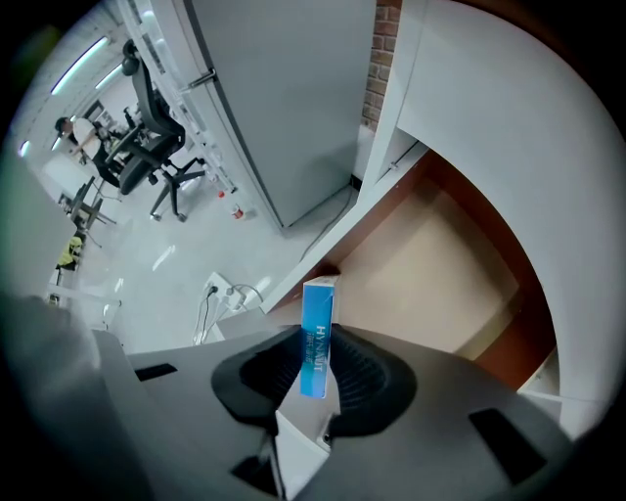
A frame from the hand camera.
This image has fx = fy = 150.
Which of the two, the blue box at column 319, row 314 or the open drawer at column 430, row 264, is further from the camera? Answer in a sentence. Between the open drawer at column 430, row 264 and the blue box at column 319, row 314, the one that lies farther from the camera is the open drawer.
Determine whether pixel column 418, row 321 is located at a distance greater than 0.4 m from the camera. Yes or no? no
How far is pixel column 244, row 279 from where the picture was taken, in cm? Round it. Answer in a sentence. The estimated depth of pixel column 244, row 279 from the camera is 78 cm.
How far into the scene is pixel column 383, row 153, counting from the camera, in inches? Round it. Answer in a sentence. The camera sees pixel column 383, row 153 at a depth of 4 in.
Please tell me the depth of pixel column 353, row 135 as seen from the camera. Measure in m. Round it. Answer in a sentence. The distance from the camera to pixel column 353, row 135 is 0.60 m.
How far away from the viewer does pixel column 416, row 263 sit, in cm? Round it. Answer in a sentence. Seen from the camera, pixel column 416, row 263 lies at a depth of 21 cm.
